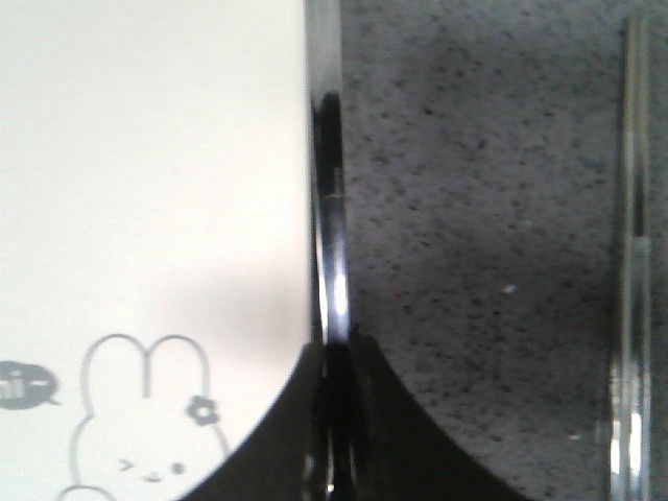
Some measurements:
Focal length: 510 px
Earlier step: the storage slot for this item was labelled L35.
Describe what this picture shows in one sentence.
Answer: A dark gripper tip is at a slim shiny rod along the edge of a white surface with a bunny drawing, with another slim rod lying on a speckled dark grey surface to the right.
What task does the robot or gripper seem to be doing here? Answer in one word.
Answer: Grasping
distance from the slim shiny utensil at (331, 251) to the surface at (31, 111) in cm?
Answer: 13.6
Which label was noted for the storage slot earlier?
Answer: The storage slot was labelled L35.
Identify the one closer to the camera: the surface at (359, 146) or the slim shiny utensil at (331, 251).
Answer: slim shiny utensil at (331, 251)
Distance of the surface at (63, 354) relative to the surface at (565, 173) in cm?
Answer: 19.3
